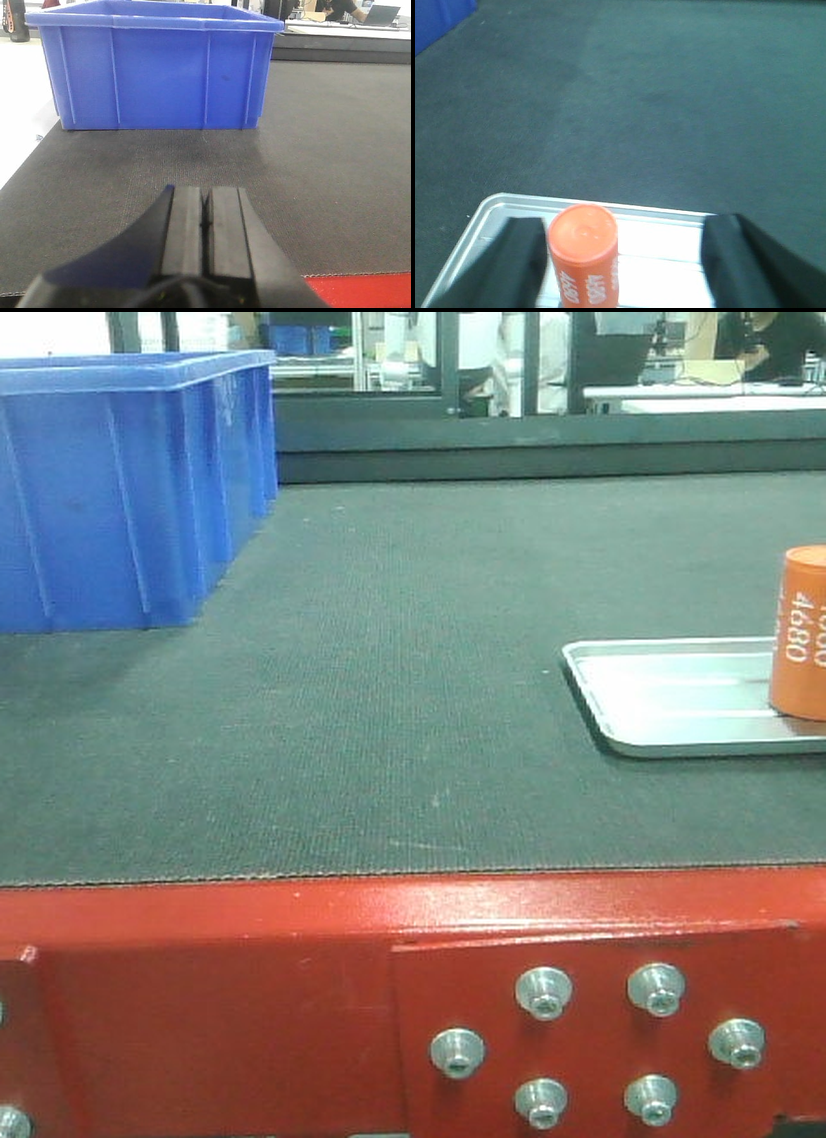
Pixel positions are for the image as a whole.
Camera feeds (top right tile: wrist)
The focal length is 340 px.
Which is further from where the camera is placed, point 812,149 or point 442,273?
point 812,149

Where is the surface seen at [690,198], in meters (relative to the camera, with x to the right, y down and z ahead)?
(0.070, 0.045, 0.341)

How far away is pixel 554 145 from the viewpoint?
39.9cm

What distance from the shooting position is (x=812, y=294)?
75 millimetres

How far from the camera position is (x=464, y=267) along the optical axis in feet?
0.922

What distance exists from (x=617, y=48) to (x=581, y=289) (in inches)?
18.23

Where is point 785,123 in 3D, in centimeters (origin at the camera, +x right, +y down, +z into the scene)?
(20.8, -3.9, 43.2)

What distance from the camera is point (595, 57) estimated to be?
0.570 m

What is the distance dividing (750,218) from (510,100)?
0.339 meters

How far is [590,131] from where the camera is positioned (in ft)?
1.378

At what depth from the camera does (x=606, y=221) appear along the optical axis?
0.719 ft

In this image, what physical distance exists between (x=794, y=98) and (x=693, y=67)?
15.4cm

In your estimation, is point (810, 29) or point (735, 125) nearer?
point (735, 125)

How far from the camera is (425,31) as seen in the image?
0.580 m

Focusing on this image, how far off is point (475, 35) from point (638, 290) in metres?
0.560

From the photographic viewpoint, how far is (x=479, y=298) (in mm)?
77

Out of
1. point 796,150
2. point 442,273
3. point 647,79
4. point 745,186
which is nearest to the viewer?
point 442,273
